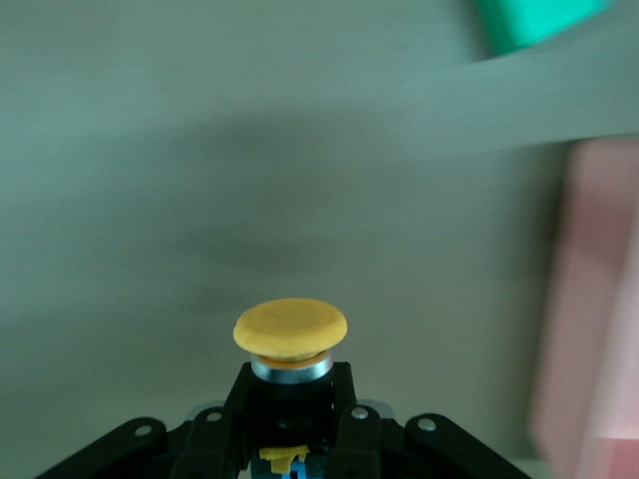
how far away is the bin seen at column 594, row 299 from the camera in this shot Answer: Roughly 11.2 in.
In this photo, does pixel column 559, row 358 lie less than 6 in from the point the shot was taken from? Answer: no
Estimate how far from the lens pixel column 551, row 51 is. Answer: Somewhere near 11.2 in.
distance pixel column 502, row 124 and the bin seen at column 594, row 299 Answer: 5.9 in
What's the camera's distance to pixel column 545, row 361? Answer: About 14.4 in.
